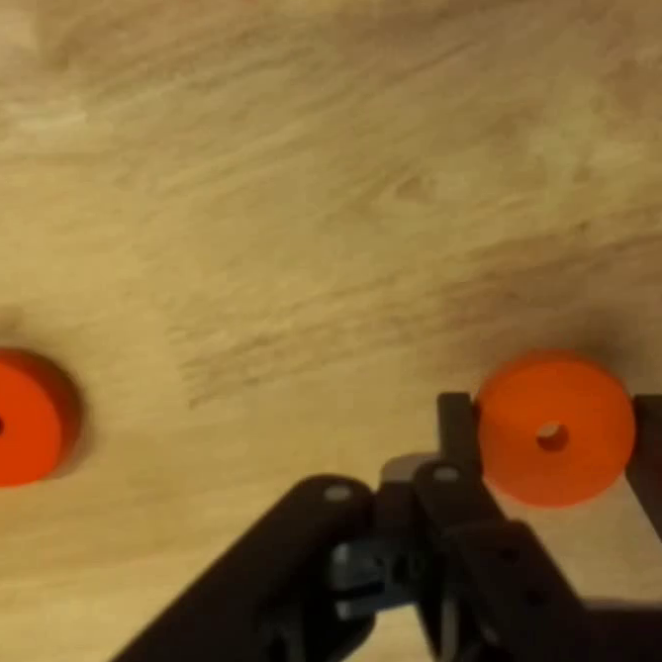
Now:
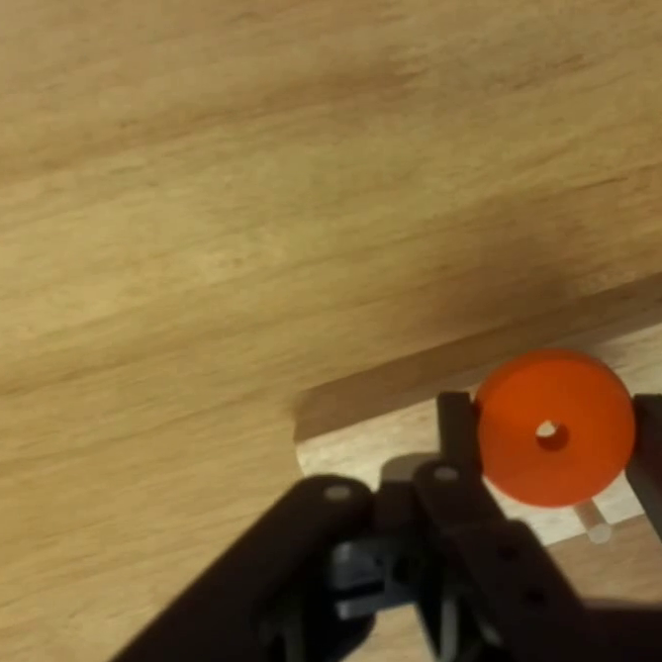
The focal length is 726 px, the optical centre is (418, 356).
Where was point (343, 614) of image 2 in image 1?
on the gripper
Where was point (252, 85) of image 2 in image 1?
hidden
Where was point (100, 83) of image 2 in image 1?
hidden
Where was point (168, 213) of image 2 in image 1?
hidden
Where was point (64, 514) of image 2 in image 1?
out of view
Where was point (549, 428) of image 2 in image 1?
moved
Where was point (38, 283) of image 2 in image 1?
hidden
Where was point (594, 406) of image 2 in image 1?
moved
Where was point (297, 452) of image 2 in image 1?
out of view
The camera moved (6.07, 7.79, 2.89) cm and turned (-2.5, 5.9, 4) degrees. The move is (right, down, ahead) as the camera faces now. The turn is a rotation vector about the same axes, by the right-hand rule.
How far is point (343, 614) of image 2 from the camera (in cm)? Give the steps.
Same point in image 1: it moves with the camera, so can't triangulate
Depth ≈ 11.8 cm
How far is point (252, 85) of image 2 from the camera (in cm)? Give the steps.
Same point in image 1: hidden, so can't triangulate
Depth ≈ 16.7 cm
